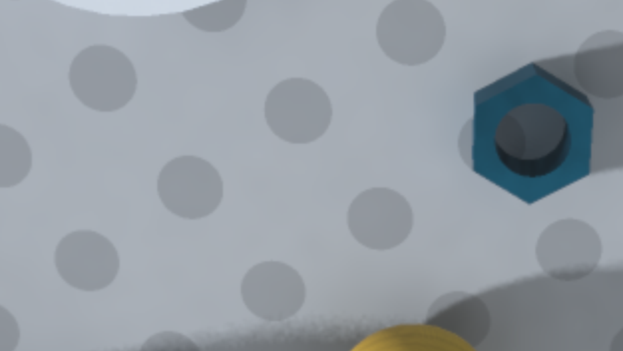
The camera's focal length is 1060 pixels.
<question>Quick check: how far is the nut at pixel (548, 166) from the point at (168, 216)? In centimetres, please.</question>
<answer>9.1 centimetres</answer>
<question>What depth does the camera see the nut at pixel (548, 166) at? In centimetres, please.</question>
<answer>23.4 centimetres</answer>
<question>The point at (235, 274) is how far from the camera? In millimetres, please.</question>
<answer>261 millimetres</answer>
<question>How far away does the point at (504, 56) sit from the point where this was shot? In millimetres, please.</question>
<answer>237 millimetres</answer>
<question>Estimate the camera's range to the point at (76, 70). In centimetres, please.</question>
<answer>25.1 centimetres</answer>
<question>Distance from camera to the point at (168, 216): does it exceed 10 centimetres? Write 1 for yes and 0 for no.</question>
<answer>1</answer>
